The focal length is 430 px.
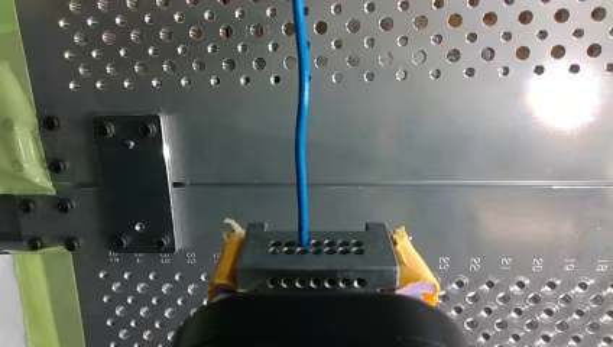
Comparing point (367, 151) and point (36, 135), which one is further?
point (36, 135)

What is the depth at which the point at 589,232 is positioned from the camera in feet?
0.920

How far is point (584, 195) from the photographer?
0.275 metres

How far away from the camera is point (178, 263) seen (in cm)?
32.2

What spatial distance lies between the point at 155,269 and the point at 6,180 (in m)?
0.127

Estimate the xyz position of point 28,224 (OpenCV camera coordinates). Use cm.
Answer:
(-21.1, 2.9, 32.9)

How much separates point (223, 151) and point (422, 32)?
0.487 ft

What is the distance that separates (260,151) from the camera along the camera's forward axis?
0.294 metres

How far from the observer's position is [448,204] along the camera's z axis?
0.287 meters

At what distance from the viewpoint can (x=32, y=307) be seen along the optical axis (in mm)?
347

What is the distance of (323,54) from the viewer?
0.274 meters

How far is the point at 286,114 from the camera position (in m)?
0.286

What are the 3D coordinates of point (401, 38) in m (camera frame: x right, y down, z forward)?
(0.057, -0.090, 0.267)

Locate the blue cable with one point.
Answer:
(302, 130)

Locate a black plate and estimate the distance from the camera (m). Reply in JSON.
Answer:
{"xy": [133, 181], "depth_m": 0.306}

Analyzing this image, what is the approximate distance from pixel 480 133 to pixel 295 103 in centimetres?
11.9

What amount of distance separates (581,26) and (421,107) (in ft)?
0.327

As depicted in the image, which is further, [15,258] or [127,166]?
[15,258]

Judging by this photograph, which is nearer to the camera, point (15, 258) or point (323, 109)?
point (323, 109)
